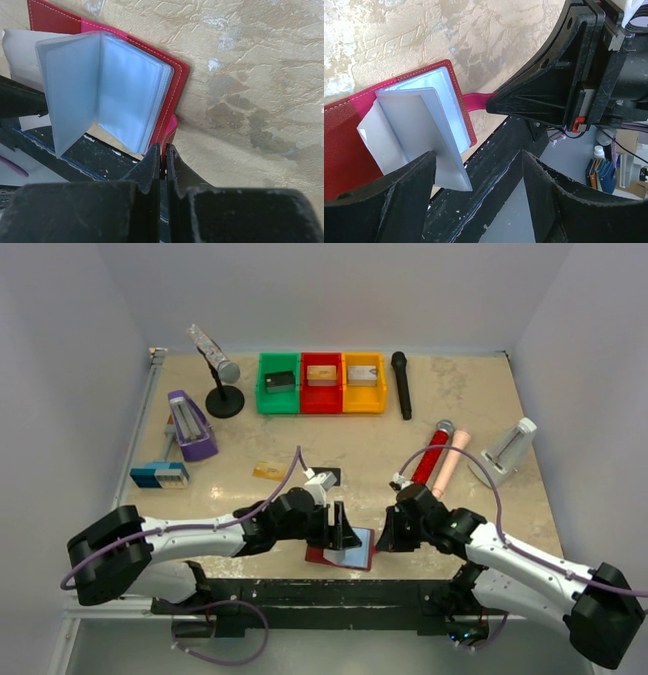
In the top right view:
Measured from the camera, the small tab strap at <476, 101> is 21 cm away.
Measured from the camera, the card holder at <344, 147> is 15 cm away.
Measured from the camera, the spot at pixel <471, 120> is 25 cm away.
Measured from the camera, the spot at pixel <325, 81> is 14 cm away.
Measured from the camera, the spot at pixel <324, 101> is 14 cm away.
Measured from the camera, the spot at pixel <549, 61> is 15 cm away.
